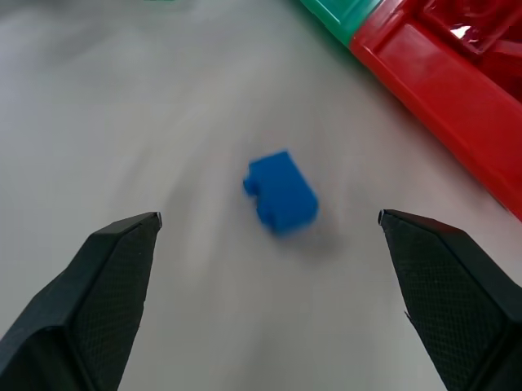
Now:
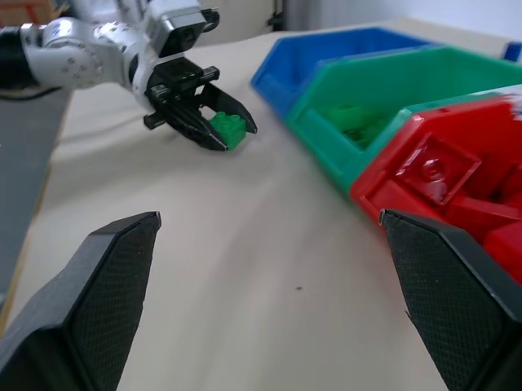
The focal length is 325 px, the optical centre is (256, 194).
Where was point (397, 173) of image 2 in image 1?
[419, 14]
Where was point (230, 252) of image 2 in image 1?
[200, 134]
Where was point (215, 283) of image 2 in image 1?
[187, 173]
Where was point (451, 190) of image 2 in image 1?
[494, 32]
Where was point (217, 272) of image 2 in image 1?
[187, 159]
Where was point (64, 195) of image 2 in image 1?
out of view
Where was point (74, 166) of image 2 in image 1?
out of view
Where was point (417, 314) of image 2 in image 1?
on the gripper
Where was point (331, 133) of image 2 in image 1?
out of view
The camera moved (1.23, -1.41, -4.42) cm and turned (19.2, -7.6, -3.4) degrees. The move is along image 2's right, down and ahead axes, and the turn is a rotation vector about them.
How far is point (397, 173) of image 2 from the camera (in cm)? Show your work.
In image 1: (419, 14)
Lens distortion: small
Corrected for the turn = (419, 14) rotated by (-19.2, 7.6, 3.4) degrees = (461, 140)
Disparity in x = 461 - 397 = 64 px
Pixels from centre = 461 - 256 = 205 px
Depth = (focal length * move right - pixels from centre * move ahead) / disparity = (325 * 1.23 - 205 * (-4.42)) / 64 = (399.75 - (-906.1)) / 64 = 1305.85 / 64 = 20.4 cm
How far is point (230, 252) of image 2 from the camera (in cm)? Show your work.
In image 1: (200, 134)
Lens distortion: small
Corrected for the turn = (200, 134) rotated by (-19.2, 7.6, 3.4) degrees = (245, 242)
Disparity in x = 245 - 230 = 15 px
Pixels from centre = 245 - 256 = -11 px
Depth = (focal length * move right - pixels from centre * move ahead) / disparity = (325 * 1.23 - (-11) * (-4.42)) / 15 = (399.75 - 48.62) / 15 = 351.13 / 15 = 23.4 cm
